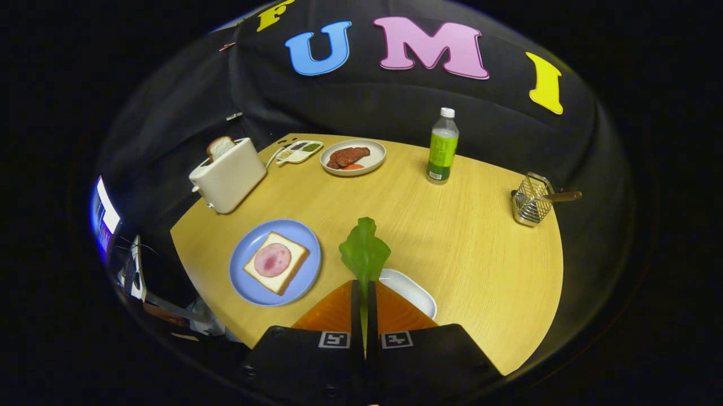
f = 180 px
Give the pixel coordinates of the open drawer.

I'd need a view that shows the open drawer, and this one doesn't.

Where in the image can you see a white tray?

[415, 290]

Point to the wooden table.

[480, 254]

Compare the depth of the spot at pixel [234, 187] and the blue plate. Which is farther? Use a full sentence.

Between the spot at pixel [234, 187] and the blue plate, the one lying at greater depth is the spot at pixel [234, 187].

